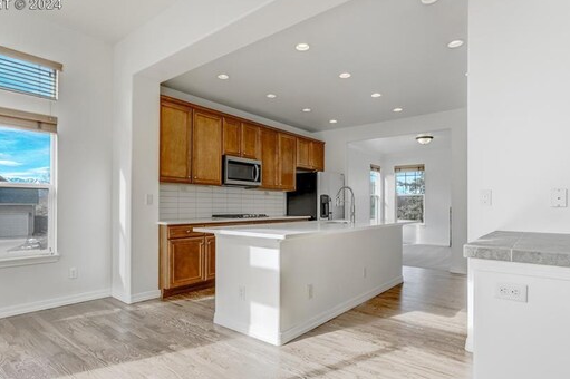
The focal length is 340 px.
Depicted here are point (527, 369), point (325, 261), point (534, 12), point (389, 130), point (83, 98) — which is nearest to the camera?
point (527, 369)

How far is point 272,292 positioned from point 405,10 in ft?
8.16

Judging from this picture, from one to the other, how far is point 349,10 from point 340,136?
4.19 meters

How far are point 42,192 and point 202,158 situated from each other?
6.10 ft

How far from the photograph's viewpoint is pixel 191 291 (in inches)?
165

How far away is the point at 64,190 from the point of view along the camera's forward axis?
3.53m

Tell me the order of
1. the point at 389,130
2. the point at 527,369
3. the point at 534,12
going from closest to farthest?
1. the point at 527,369
2. the point at 534,12
3. the point at 389,130

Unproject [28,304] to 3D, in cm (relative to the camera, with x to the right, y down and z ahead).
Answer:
(-253, 114, 324)

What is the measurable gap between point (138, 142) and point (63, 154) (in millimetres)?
753

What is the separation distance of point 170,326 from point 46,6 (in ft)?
10.5

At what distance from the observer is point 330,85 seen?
4529 millimetres

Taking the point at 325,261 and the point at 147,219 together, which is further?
the point at 147,219

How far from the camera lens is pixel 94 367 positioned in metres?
2.15

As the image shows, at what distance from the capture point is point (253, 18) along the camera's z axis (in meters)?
2.56

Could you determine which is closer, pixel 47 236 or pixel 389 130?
pixel 47 236

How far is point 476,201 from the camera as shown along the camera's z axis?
2.43 meters

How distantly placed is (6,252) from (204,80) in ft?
9.42

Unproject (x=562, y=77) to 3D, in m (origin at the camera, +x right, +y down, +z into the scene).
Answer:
(1.70, -0.68, 2.12)

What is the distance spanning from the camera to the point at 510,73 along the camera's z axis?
233 centimetres

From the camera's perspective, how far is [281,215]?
6.70m

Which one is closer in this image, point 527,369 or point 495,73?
point 527,369

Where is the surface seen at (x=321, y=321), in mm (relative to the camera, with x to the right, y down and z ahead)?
(332, 1199, 2988)

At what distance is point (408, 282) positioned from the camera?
15.4 ft
